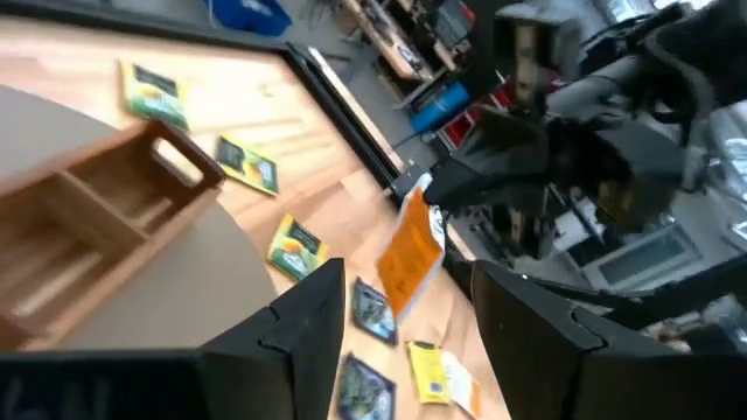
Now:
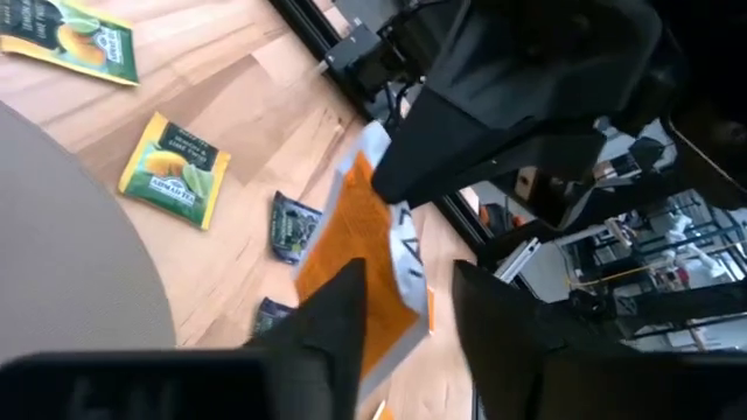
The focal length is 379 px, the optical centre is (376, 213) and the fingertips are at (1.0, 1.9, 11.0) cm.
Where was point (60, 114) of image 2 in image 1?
[240, 209]
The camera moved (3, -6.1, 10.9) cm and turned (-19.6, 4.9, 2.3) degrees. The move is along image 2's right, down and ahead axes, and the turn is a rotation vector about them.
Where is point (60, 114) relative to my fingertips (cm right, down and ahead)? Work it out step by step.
Same point in image 1: (240, 209)
Lens distortion: small
Without the rotation = (240, 209) rotated by (19.6, -4.9, -2.3) degrees = (189, 78)
Disparity in x = 189 − 60 = 129 px
Pixels from centre = 189 − 376 = -187 px
Depth = (focal length × move right − pixels from centre × move ahead) ÷ disparity = (379 × 3 − (-187) × 10.9) ÷ 129 = (1137 − (-2038.3)) ÷ 129 = 3175.3 ÷ 129 = 24.6 cm
Right of the camera ≈ -20.8 cm
Down from the camera ≈ -6.5 cm
From the fingertips = (right, down, depth) − fingertips = (-20.8, -6.5, 24.6) − (1.0, 1.9, 11.0) = (-21.8, -8.4, 13.6) cm
Between the fingers? no
